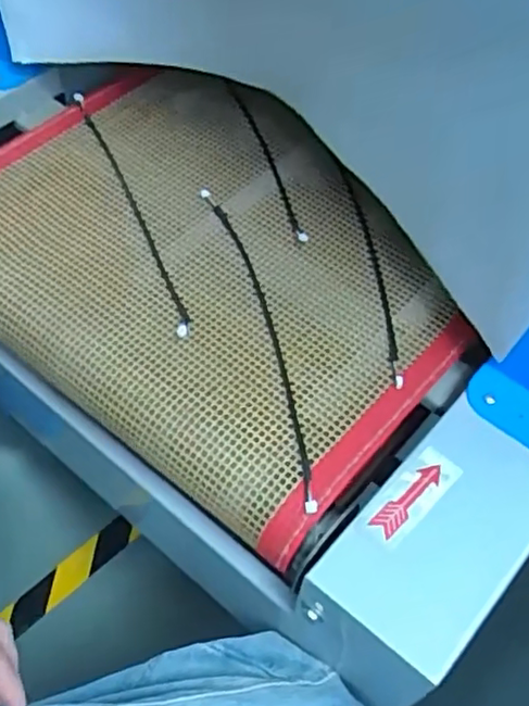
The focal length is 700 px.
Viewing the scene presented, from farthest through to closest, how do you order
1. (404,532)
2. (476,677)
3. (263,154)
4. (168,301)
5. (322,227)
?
(476,677)
(263,154)
(322,227)
(168,301)
(404,532)

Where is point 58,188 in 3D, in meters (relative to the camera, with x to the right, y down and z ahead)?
(-0.162, -0.128, 0.553)

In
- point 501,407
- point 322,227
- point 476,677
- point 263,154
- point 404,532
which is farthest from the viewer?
point 476,677

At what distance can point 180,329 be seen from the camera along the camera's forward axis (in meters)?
0.466

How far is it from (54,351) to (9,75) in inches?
11.20

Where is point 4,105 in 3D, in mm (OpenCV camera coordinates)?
(-227, -214, 620)

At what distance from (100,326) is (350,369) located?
17.3cm

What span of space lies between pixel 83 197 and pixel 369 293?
0.766 ft

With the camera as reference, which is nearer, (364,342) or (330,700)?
(330,700)

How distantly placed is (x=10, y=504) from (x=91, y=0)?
78.1 centimetres

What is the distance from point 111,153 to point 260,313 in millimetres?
207

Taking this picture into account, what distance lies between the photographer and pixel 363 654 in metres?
0.436

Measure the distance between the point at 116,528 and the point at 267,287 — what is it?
611 mm

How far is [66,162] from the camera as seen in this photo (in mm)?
573

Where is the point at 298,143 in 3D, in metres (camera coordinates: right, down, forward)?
(0.027, -0.173, 0.598)

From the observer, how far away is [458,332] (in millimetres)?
492

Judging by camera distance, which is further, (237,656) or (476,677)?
(476,677)

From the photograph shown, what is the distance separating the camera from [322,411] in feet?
1.457

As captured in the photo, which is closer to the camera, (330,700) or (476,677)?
(330,700)

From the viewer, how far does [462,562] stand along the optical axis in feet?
1.256

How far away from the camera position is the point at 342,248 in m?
0.532

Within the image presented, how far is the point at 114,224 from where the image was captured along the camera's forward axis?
53.1 centimetres

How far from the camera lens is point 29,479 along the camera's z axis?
41.88 inches
